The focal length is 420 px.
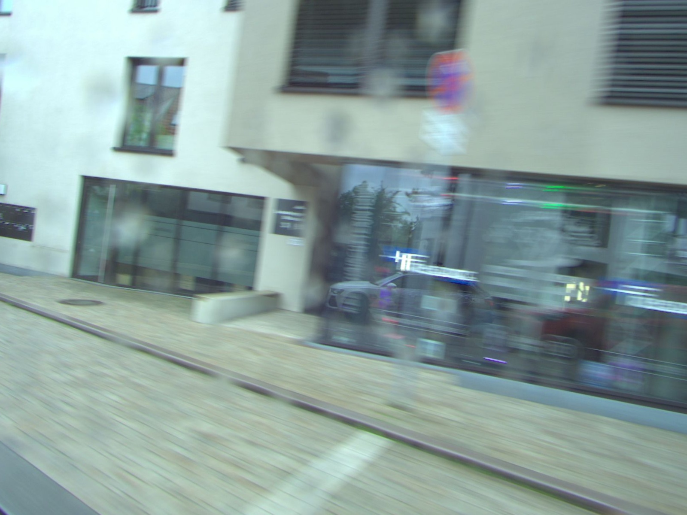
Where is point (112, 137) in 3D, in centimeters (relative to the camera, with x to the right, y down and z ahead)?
(-613, -307, 1112)

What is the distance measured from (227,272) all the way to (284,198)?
7.41 feet

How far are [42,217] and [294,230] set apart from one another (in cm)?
758

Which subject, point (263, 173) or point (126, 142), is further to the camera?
point (126, 142)

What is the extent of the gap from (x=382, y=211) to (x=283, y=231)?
12.7 ft

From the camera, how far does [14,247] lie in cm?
1184

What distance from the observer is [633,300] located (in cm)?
546

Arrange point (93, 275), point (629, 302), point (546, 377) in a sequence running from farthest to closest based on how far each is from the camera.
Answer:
1. point (93, 275)
2. point (546, 377)
3. point (629, 302)

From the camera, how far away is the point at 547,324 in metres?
8.86

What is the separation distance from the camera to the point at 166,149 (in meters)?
11.2

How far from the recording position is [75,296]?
8546 mm

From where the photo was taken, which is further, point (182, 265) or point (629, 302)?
point (182, 265)

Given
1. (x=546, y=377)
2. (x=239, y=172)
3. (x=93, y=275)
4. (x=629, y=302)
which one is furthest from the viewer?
(x=93, y=275)

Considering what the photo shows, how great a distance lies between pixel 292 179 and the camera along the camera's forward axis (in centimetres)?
903

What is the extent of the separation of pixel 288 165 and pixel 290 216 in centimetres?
206

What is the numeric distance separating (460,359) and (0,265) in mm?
12968

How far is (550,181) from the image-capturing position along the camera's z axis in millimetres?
5688

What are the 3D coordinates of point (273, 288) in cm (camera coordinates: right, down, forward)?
(-163, 70, 980)

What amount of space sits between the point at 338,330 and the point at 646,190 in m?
4.58

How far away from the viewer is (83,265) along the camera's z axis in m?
11.8

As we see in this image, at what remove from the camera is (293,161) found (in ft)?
23.4

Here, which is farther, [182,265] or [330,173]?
[182,265]

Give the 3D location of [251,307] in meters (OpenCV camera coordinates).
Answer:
(-1.82, 0.97, 8.34)
